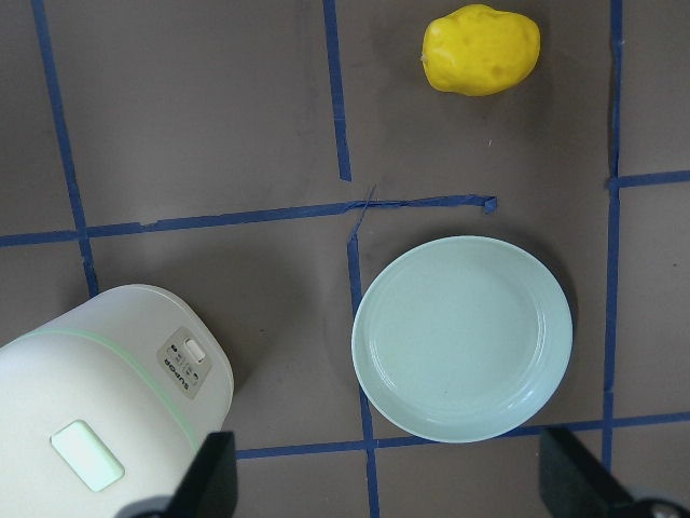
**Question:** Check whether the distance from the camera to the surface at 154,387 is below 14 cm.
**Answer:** No

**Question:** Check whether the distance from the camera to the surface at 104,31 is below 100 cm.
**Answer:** Yes

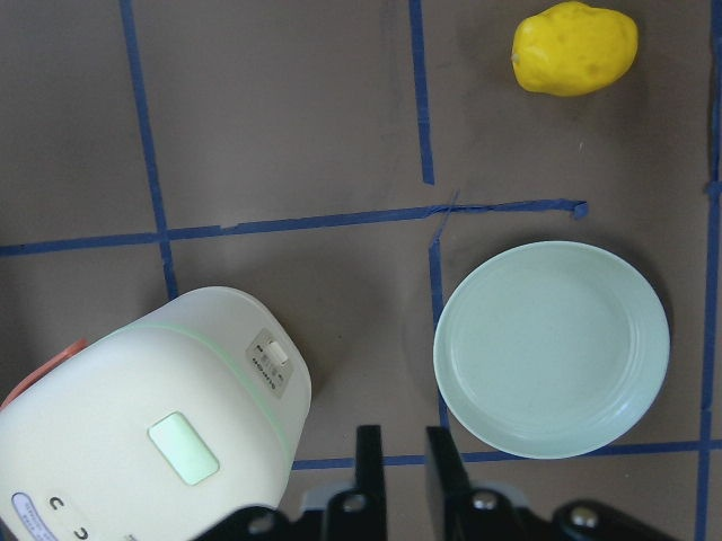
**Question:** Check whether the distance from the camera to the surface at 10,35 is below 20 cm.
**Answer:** No

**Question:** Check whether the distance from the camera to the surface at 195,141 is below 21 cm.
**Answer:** No

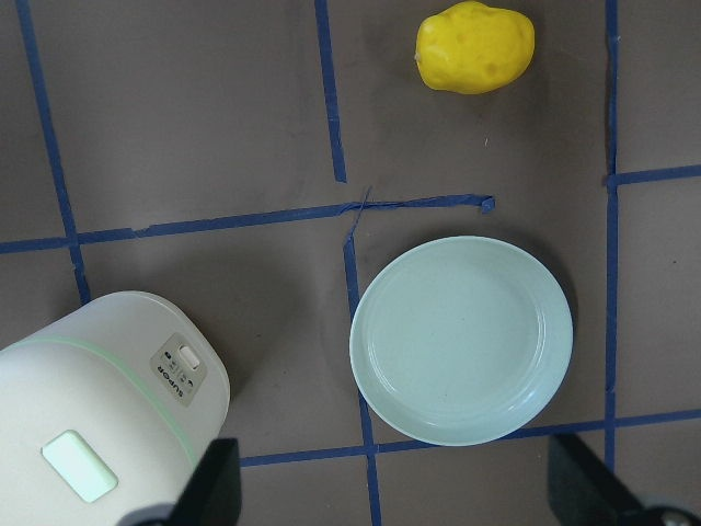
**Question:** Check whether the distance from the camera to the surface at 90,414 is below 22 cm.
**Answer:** No

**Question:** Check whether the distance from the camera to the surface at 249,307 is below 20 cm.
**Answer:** No

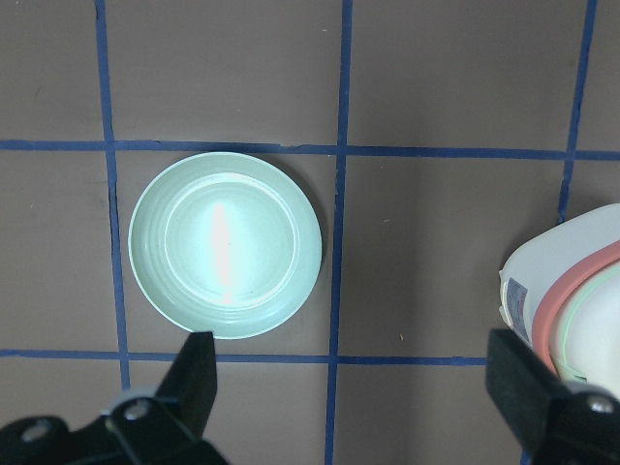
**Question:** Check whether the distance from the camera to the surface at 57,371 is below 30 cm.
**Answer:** No

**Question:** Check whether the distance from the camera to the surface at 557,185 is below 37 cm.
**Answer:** No

